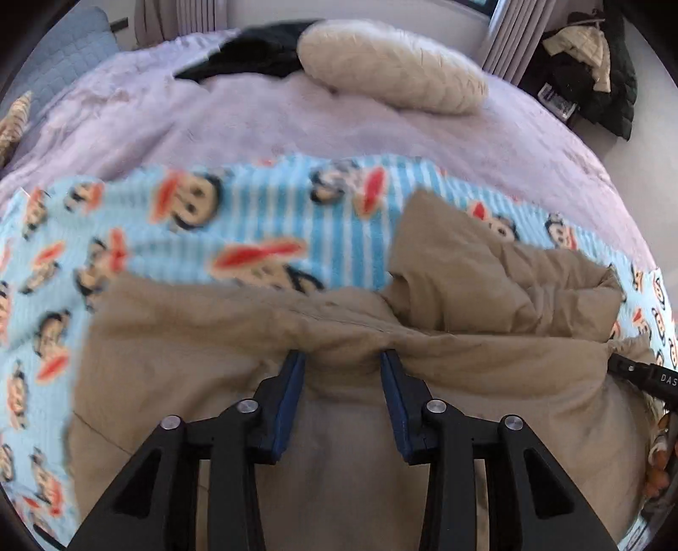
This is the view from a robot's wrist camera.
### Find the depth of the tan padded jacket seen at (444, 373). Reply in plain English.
By my estimate, the tan padded jacket seen at (444, 373) is 12.1 cm from the camera.

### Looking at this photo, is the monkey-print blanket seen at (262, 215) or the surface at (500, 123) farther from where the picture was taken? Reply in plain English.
Looking at the monkey-print blanket seen at (262, 215) and the surface at (500, 123), the one further back is the surface at (500, 123).

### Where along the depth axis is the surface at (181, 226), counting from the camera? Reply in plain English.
The camera is separated from the surface at (181, 226) by 18.1 cm.

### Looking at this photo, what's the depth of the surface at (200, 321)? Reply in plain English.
In this image, the depth of the surface at (200, 321) is roughly 11.9 cm.

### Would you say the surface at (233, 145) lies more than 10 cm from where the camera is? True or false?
true

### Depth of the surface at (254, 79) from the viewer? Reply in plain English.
The picture puts the surface at (254, 79) at a depth of 33.7 cm.

